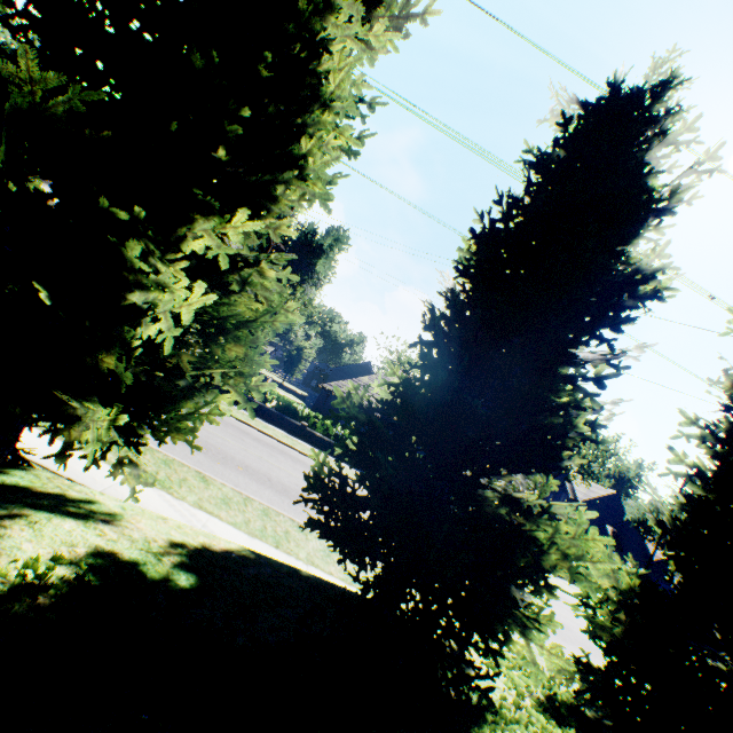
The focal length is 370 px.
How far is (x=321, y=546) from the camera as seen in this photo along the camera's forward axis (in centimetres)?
886

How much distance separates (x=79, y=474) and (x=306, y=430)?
15573 mm

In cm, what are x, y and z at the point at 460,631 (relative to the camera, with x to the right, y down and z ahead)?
(101, 282, 390)

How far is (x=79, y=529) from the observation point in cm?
394

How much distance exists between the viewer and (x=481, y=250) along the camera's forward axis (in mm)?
5590

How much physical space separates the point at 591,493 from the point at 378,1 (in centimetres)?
7352

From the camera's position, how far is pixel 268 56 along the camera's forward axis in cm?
394

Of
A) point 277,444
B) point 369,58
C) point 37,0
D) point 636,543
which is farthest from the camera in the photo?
point 636,543

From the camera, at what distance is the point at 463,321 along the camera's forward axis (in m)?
5.02

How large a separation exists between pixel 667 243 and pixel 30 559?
7.19 meters

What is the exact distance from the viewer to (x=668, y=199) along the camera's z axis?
4422 mm

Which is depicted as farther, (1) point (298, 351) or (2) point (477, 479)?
(1) point (298, 351)

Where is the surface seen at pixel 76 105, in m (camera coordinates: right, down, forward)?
(-2.23, -2.00, 2.82)

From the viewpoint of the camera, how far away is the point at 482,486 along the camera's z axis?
14.6 feet

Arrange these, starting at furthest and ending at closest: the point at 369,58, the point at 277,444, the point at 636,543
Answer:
the point at 636,543 > the point at 277,444 > the point at 369,58

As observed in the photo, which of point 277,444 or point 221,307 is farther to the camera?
point 277,444

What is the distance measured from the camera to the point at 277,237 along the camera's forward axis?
17.4 feet

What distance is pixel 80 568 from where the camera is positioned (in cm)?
342

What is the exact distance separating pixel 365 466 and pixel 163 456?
6.42m

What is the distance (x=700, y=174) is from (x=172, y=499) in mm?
10234

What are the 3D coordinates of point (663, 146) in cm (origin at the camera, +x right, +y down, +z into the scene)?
(401, -298, 495)

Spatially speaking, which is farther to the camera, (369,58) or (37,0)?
(369,58)

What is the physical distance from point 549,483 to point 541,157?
16.4 ft
